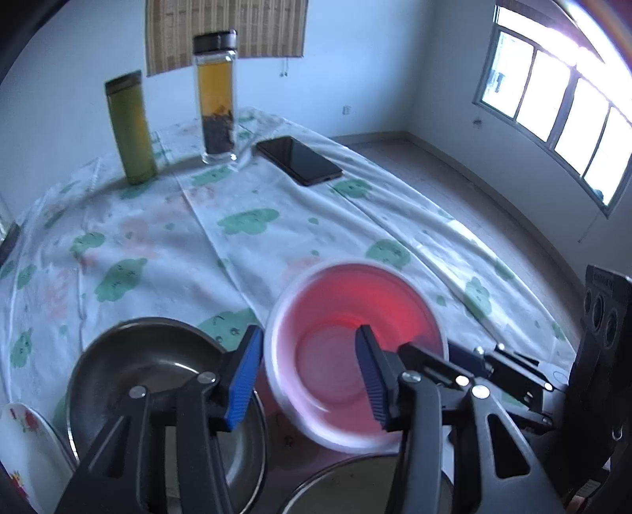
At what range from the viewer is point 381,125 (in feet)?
7.858

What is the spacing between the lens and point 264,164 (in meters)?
0.342

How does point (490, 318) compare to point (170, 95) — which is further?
point (170, 95)

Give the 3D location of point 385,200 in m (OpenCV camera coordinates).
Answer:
(0.106, -0.097, 0.314)

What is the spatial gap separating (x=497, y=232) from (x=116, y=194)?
254.1 centimetres

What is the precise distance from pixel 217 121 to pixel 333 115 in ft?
7.042

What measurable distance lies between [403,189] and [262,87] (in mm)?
1731

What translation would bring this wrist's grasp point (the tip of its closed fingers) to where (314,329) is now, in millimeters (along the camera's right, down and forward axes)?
(4, 10, 49)

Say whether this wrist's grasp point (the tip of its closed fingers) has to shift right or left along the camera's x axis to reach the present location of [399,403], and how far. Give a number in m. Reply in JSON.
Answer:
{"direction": "right", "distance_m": 0.031}

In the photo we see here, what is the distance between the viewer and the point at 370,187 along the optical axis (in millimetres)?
329

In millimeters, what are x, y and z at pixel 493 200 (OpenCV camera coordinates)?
(2158, -816, 2136)

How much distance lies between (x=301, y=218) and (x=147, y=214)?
7.90 inches

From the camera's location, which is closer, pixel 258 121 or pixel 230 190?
pixel 230 190

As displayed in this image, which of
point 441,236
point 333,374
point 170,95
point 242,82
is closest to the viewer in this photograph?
point 333,374

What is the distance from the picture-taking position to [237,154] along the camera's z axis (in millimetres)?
359

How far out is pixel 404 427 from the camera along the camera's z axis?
0.063 m

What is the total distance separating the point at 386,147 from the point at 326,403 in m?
2.897

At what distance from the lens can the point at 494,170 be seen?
2000 millimetres

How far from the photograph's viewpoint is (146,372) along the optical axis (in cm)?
11.5

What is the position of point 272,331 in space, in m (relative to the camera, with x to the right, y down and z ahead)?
(-0.019, 0.033, 0.125)

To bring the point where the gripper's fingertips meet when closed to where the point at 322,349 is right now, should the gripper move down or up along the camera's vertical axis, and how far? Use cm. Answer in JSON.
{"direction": "down", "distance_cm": 2.5}

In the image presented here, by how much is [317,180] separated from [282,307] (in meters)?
0.239

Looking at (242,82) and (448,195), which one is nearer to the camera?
(242,82)

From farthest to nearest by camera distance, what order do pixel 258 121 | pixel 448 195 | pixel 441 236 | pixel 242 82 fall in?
1. pixel 448 195
2. pixel 242 82
3. pixel 258 121
4. pixel 441 236

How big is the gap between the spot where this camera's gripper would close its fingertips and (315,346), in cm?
5.1

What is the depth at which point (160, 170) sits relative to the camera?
32.7 cm

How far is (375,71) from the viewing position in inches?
69.66
